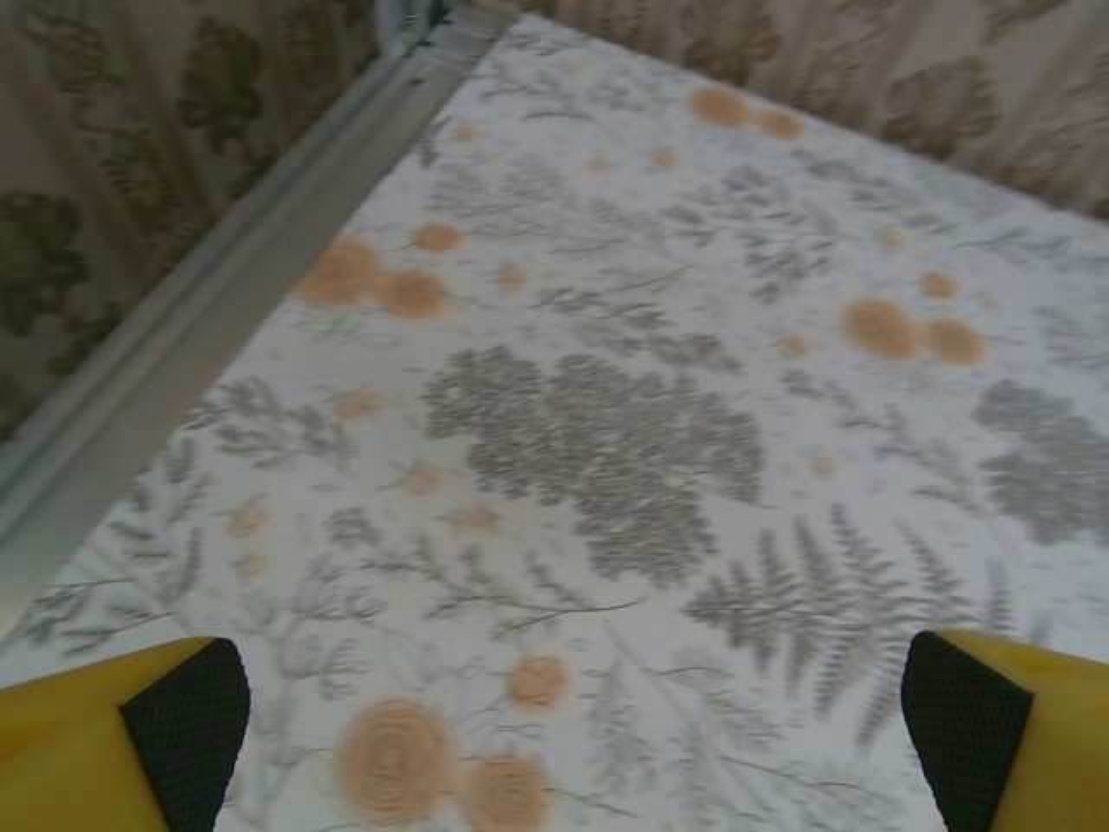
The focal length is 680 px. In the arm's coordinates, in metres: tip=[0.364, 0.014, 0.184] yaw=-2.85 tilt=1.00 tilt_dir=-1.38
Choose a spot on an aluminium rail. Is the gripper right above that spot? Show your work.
Aluminium rail: pixel (193, 331)
Going straight down, the gripper lands at: (499, 760)
Gap right in the image ≈ -0.149 m
Gap up in the image ≈ 0.178 m
Image right, in the arm's axes = (cos(yaw), sin(yaw)) = (cos(-2.85), sin(-2.85)) = (-0.958, -0.287)
Image up, in the arm's axes = (-sin(yaw), cos(yaw)) = (0.287, -0.958)
Move = gap right * image right + gap up * image up = -0.149 * (-0.958, -0.287) + 0.178 * (0.287, -0.958) = (0.194, -0.128) m
New position = tip + move = (0.364, 0.014) + (0.194, -0.128) = (0.558, -0.114) m
Distance to move = sqrt(0.194^2 + (-0.128)^2) = 0.232 m
Lined up (within 0.02 m)? 0.232 >= 0.02, so no
